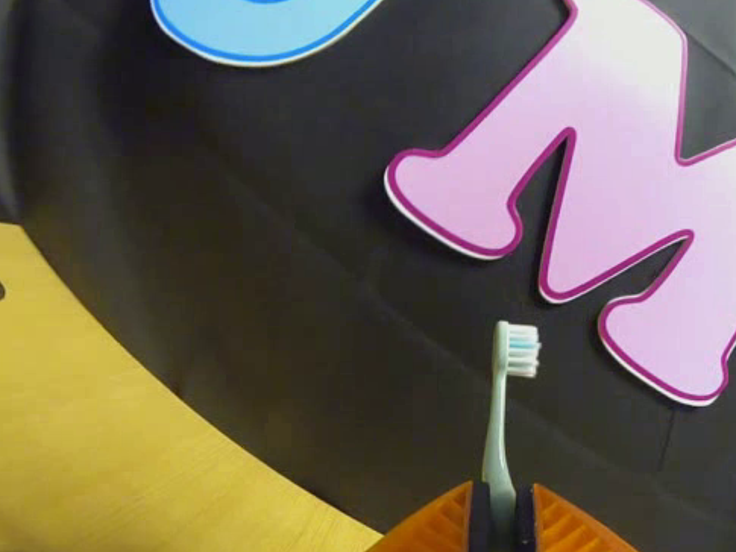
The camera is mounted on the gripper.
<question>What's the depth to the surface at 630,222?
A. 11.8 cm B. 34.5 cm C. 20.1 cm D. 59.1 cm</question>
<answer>B</answer>
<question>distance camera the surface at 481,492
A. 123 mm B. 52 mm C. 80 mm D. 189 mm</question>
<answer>A</answer>
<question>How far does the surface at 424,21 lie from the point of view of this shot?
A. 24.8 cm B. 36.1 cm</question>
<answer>B</answer>
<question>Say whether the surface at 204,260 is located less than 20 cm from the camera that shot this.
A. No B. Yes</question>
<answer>A</answer>
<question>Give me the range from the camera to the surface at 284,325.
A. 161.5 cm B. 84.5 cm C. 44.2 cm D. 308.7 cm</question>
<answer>C</answer>
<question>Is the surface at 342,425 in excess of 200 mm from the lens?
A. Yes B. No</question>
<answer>A</answer>
